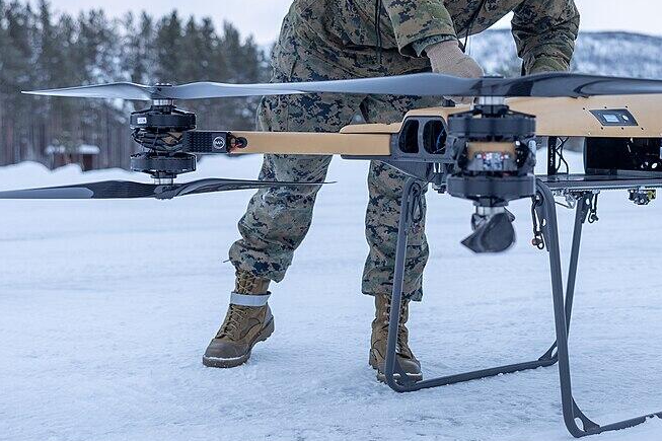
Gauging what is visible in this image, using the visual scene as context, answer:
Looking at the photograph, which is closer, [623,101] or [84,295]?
[623,101]

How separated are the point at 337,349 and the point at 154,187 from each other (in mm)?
1152

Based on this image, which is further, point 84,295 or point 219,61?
point 219,61

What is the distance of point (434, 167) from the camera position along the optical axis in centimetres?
224

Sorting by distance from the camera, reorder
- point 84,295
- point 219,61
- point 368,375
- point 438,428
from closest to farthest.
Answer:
point 438,428, point 368,375, point 84,295, point 219,61

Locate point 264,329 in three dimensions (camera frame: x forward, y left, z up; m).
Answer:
(3.22, 0.24, -0.41)

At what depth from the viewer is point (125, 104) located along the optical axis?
59297mm

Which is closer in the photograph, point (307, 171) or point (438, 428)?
point (438, 428)

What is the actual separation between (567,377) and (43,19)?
66464 millimetres

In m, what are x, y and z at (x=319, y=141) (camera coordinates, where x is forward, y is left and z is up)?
(2.20, 0.03, 0.21)

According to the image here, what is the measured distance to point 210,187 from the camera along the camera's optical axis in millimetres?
2590

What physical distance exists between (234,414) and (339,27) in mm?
1393

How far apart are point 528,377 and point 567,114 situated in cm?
99

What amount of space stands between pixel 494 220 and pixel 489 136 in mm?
194

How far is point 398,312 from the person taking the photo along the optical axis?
2.63 meters

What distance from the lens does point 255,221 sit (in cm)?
316

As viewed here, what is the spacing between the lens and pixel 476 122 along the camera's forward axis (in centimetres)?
186

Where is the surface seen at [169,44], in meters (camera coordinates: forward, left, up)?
(55.11, 10.13, 11.28)

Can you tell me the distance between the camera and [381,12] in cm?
280

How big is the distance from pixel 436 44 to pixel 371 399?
1.11m

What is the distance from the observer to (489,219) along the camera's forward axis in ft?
6.25

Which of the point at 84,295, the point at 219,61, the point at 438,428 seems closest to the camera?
the point at 438,428

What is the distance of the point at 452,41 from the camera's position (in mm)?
2147
